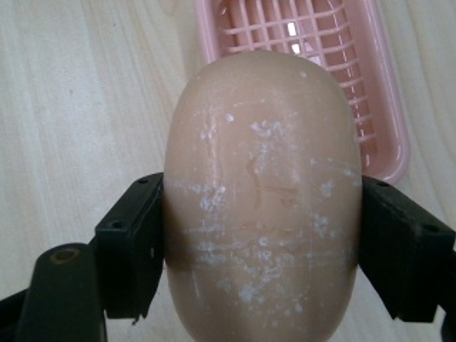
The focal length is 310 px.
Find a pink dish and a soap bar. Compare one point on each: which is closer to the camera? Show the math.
Pink dish: pixel (327, 32), depth ≈ 16.1 cm
Soap bar: pixel (262, 181), depth ≈ 6.8 cm
Depths: 6.8 < 16.1
Closer to the camera: soap bar
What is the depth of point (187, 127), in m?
0.07
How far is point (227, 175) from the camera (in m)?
0.07
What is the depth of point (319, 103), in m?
0.07
